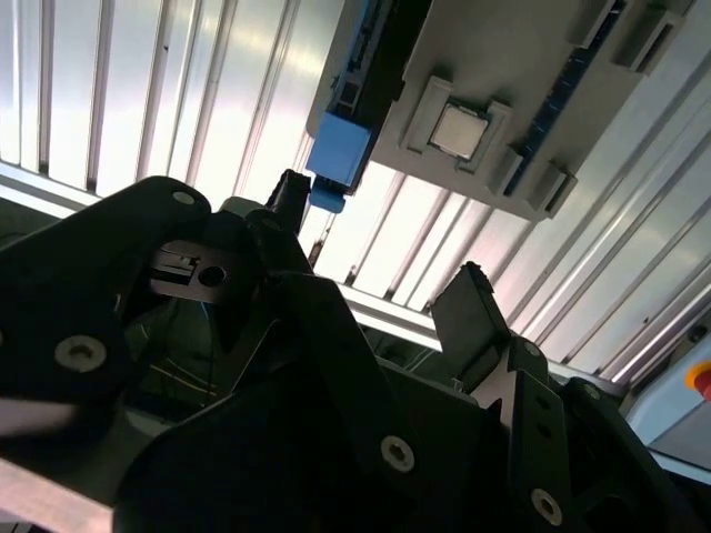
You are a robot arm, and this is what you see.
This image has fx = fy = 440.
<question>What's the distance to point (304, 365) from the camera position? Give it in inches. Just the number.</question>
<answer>3.0</answer>
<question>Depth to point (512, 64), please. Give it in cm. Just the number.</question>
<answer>30.3</answer>
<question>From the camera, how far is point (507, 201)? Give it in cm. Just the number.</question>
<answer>35.5</answer>
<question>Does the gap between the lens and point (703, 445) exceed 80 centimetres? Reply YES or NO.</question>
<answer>NO</answer>
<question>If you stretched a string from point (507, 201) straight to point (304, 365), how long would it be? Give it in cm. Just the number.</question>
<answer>31.6</answer>
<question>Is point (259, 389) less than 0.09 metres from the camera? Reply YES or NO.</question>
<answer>YES</answer>
